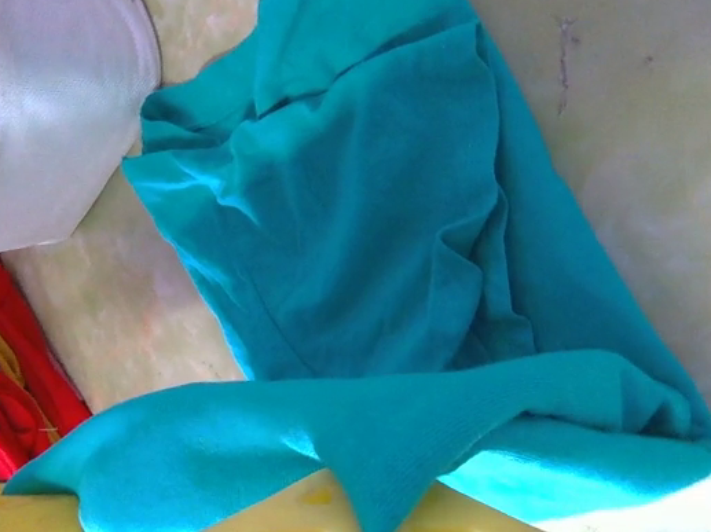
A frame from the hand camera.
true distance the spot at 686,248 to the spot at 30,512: 9.5in.
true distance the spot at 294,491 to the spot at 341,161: 6.0in.
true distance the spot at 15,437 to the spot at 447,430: 17.8in.
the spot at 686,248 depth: 6.2in.
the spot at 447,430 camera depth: 3.4in.
